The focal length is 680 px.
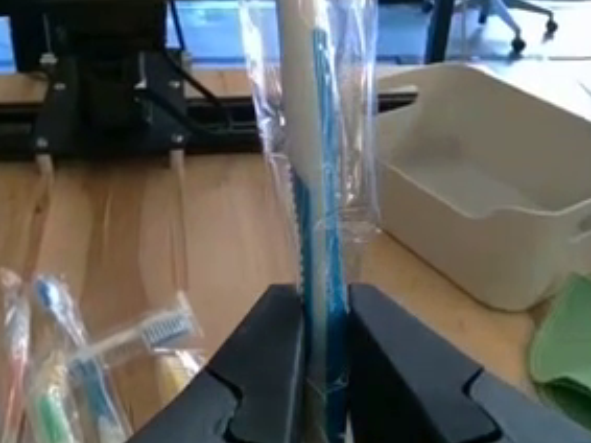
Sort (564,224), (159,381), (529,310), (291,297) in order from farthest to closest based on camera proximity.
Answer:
(529,310) > (564,224) > (159,381) > (291,297)

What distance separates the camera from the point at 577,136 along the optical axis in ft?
1.605

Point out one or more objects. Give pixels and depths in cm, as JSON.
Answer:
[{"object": "wrapped toothbrush", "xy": [301, 65], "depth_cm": 9.5}]

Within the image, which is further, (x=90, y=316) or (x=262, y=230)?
(x=262, y=230)

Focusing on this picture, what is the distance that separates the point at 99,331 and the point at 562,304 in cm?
27.8

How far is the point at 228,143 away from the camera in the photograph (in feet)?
1.891

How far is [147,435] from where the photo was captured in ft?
0.203

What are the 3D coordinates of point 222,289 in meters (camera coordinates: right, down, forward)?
(-0.048, 0.043, 0.436)

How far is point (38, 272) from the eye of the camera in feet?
1.429

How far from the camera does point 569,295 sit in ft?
1.382

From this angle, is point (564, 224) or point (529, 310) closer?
point (564, 224)

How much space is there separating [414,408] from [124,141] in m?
0.513

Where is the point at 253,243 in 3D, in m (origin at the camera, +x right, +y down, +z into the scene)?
(-0.030, 0.015, 0.478)

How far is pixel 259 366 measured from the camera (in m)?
0.075

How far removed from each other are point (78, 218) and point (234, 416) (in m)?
0.450

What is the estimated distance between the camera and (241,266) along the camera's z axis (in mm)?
455

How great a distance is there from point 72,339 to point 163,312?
2.12 inches

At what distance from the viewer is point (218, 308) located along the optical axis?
1.380ft
